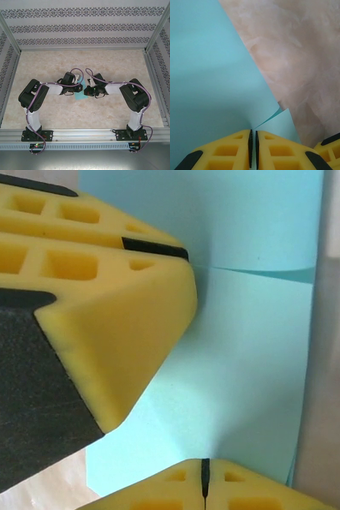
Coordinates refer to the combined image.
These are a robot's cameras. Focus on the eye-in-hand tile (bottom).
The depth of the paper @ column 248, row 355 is 3.3 inches.
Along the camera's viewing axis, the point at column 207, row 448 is 3.8 inches out.
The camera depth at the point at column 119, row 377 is 2.7 inches.
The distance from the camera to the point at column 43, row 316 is 2.1 inches.
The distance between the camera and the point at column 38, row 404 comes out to 2.6 inches.
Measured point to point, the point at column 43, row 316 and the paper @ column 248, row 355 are 1.9 inches apart.
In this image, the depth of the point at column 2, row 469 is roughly 3.0 inches.
